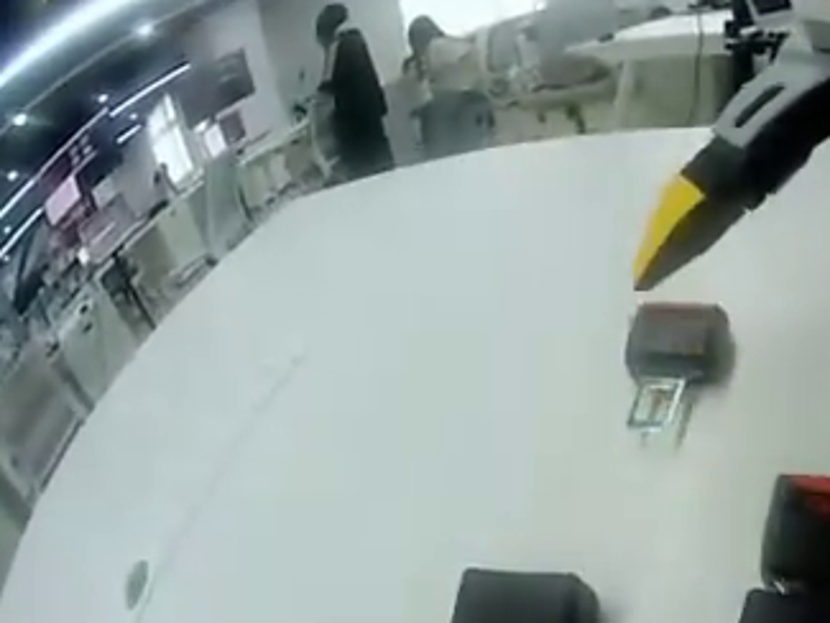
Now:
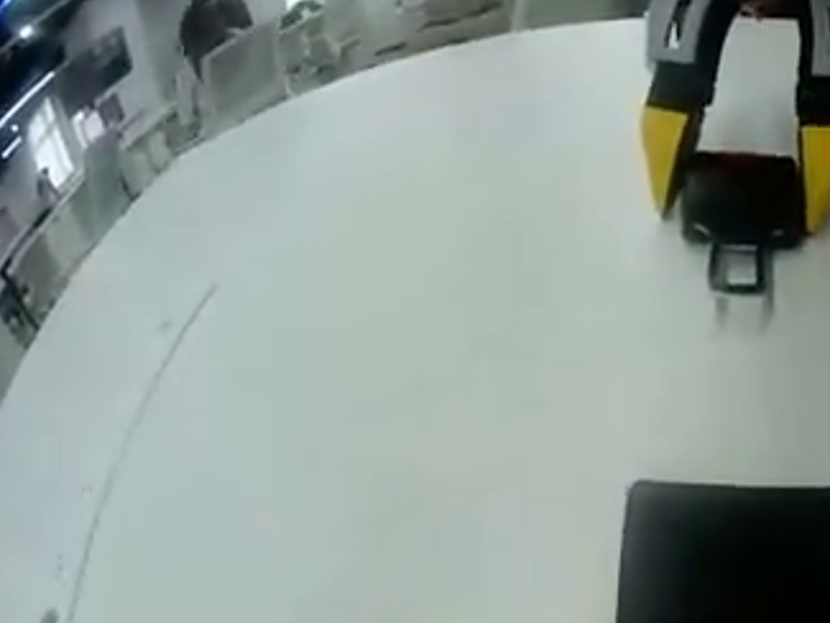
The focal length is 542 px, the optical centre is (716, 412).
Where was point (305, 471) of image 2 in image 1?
[346, 509]
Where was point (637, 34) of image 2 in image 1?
[682, 149]
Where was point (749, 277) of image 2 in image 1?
[664, 415]
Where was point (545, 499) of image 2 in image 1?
[480, 556]
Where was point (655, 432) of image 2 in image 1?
[558, 524]
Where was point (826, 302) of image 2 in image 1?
[718, 437]
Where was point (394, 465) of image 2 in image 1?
[400, 517]
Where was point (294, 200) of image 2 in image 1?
[375, 289]
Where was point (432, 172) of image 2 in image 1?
[477, 286]
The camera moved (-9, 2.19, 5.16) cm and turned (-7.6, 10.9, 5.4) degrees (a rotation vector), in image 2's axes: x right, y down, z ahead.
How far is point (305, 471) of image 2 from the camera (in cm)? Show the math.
In image 1: (346, 509)
Lens distortion: too large to triangulate
Depth ≈ 15.2 cm
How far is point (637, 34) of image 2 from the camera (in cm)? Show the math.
In image 1: (682, 149)
Lens distortion: too large to triangulate
Depth ≈ 44.4 cm
